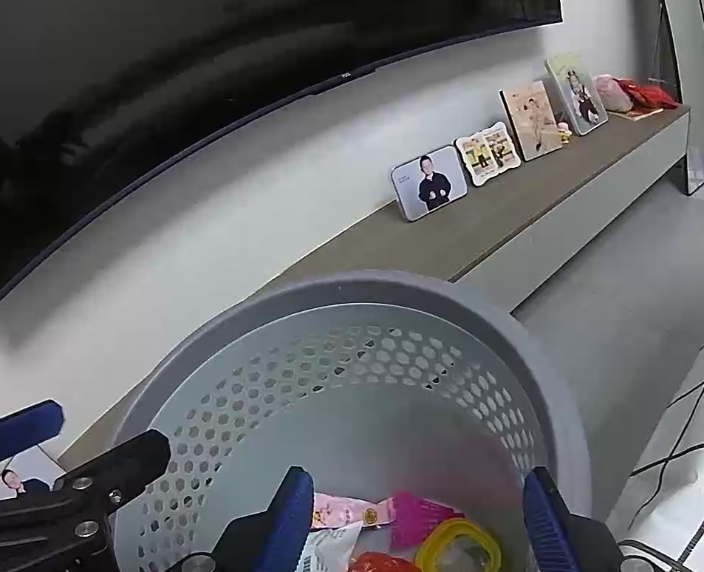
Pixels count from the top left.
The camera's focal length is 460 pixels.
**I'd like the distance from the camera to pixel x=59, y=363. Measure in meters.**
0.702 m

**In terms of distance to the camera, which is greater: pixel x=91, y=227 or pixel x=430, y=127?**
pixel x=430, y=127

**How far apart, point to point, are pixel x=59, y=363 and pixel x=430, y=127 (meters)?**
0.922 m

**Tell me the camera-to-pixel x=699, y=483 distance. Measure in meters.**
0.103 m

